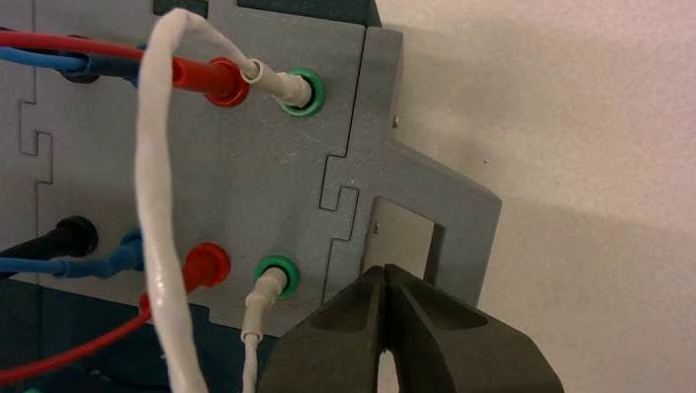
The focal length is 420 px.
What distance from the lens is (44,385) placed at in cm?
14.5

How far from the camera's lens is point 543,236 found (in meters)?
0.155

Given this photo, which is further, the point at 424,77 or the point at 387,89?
the point at 424,77

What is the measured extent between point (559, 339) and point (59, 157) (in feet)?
0.613

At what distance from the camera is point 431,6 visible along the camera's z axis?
0.151 meters

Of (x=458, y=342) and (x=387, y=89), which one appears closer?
(x=458, y=342)

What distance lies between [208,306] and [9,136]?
82 millimetres

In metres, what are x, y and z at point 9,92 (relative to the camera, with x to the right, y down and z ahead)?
(-0.103, -0.032, 0.131)

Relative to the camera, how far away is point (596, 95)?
145 mm

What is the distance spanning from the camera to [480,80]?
0.498ft

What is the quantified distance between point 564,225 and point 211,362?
0.439 feet

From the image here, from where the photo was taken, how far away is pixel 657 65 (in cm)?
14.1

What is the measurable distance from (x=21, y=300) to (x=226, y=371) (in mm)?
76

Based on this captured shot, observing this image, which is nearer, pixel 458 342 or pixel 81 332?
pixel 458 342

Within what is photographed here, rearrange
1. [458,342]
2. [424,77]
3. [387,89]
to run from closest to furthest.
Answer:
[458,342], [387,89], [424,77]

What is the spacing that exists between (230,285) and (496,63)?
0.119 m

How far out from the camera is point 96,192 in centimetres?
13.4

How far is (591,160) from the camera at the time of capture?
14.9 centimetres

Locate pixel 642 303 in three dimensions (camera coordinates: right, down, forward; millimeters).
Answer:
(111, 40, 153)

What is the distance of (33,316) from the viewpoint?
14.7 cm

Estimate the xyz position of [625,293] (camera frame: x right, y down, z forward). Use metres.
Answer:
(0.104, 0.037, 0.153)

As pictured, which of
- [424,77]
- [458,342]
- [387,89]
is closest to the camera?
[458,342]
